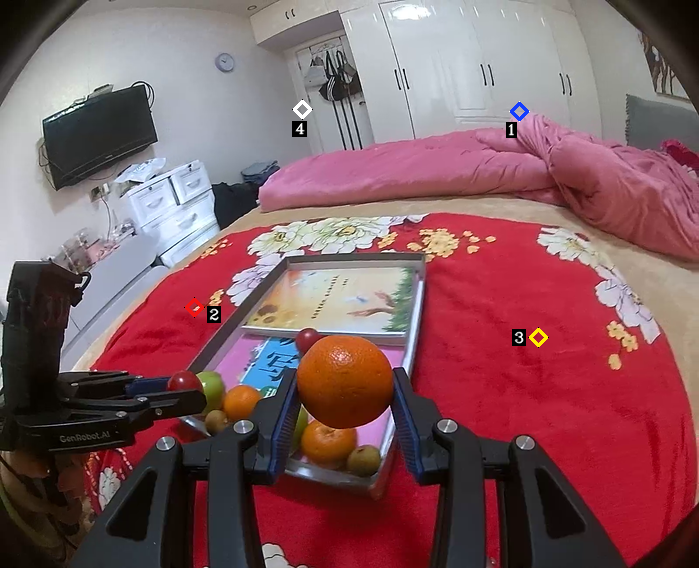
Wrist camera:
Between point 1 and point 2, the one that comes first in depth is point 2.
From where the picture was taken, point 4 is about two hundred seventy-six centimetres away.
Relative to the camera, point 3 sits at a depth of twenty-two centimetres.
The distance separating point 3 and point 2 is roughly forty-nine centimetres.
